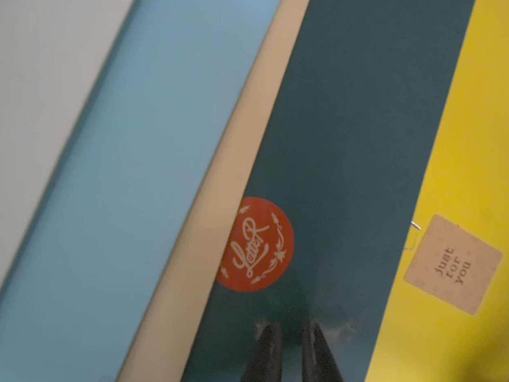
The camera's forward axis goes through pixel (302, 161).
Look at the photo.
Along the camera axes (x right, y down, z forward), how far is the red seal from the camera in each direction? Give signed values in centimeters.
[-1.2, 2.3, 8.9]
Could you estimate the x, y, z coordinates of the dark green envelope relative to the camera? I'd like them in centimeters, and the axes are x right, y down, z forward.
[1.8, -0.9, 9.5]
